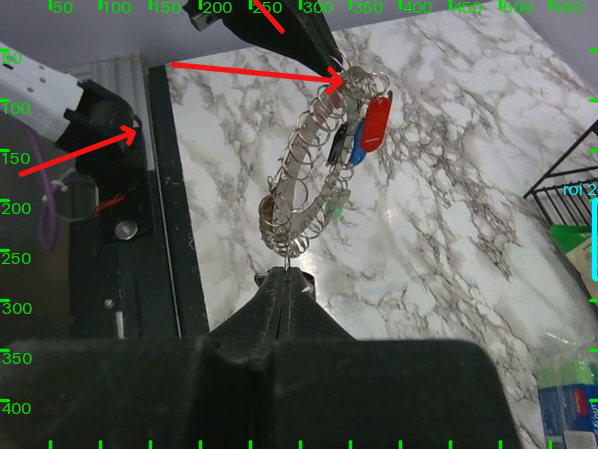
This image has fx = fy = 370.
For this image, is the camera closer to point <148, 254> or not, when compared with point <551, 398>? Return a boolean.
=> False
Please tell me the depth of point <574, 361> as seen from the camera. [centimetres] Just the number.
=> 35.4
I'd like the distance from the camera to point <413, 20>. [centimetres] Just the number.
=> 72.9
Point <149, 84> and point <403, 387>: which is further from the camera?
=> point <149, 84>
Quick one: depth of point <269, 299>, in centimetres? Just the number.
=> 10.5
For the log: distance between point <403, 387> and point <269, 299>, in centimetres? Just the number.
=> 7.7
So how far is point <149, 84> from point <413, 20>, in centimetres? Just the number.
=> 52.7
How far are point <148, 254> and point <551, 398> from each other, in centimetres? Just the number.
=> 49.5
